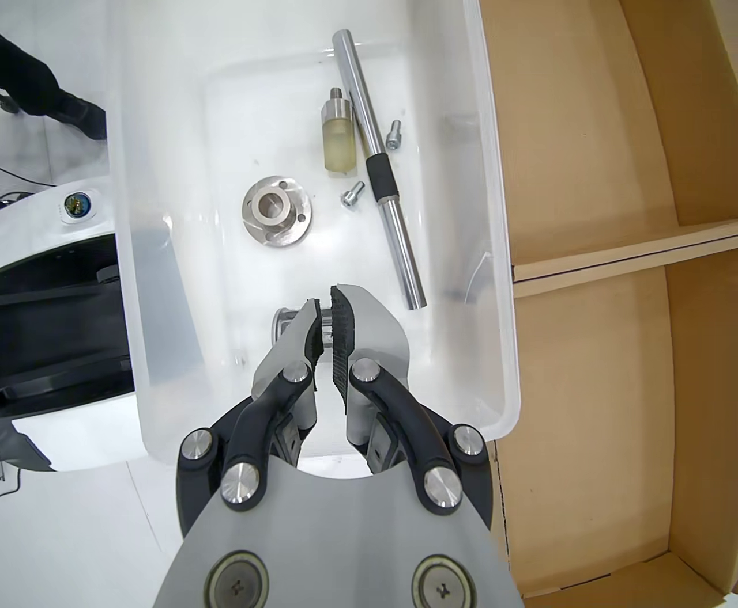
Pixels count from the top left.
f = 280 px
- camera distance the spot at (159, 523) minus the flanged disc seen at (275, 212): 24.6 inches
- measured depth of the steel rod seen at (380, 172): 8.8 inches
- camera-to-spot at (557, 439) distance: 9.4 inches
